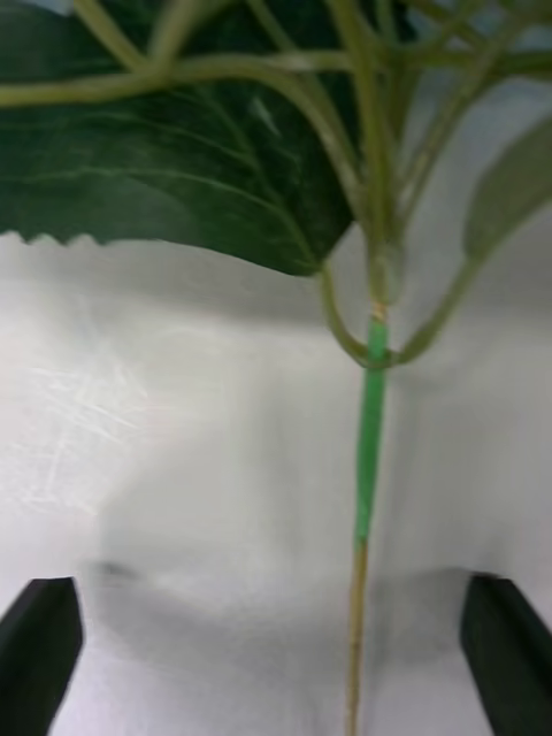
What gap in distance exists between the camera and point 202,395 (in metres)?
0.098

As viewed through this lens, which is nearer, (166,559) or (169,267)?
(169,267)

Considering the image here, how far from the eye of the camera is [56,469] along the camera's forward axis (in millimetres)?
109

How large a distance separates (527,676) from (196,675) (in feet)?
0.275

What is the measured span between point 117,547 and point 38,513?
2.2cm

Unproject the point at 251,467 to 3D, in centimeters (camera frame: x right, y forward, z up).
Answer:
(-0.5, 10.1, -2.2)

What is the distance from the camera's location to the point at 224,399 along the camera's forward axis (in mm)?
98

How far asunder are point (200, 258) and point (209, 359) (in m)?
0.021

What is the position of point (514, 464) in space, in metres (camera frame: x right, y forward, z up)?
(0.050, 0.093, -0.020)

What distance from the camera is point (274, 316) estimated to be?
0.091 metres

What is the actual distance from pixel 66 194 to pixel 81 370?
1.99 inches

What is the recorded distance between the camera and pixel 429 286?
86 mm

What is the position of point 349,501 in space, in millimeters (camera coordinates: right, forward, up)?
(17, 101, -30)

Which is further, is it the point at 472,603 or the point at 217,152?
the point at 472,603

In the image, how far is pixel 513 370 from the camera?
88 mm

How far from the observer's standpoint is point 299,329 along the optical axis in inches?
3.60

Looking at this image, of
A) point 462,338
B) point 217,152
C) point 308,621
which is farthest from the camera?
point 308,621

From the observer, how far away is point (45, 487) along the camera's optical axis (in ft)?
0.362

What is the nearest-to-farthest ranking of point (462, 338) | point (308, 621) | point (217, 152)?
point (217, 152) → point (462, 338) → point (308, 621)

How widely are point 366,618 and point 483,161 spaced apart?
0.103m

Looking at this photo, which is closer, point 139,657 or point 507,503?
point 507,503

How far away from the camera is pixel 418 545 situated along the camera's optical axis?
0.102 metres
